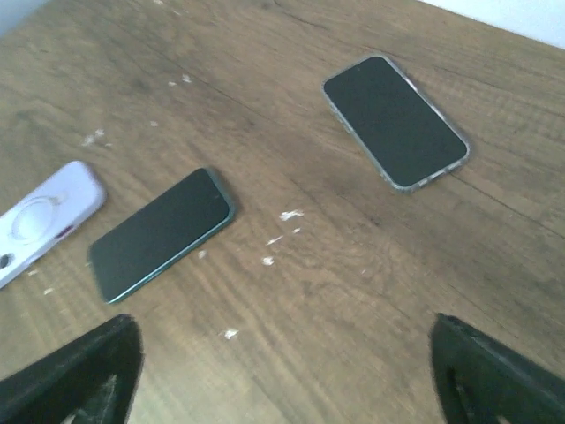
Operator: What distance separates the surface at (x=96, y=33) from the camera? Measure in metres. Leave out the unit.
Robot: 0.512
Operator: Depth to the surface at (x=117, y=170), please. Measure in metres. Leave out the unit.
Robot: 0.385
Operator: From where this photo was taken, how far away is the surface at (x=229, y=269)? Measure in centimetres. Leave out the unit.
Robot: 30.4
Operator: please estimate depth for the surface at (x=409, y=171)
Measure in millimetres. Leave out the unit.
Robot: 292
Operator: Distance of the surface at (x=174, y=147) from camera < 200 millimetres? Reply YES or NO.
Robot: NO
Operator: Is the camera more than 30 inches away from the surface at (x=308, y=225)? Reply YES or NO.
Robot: NO
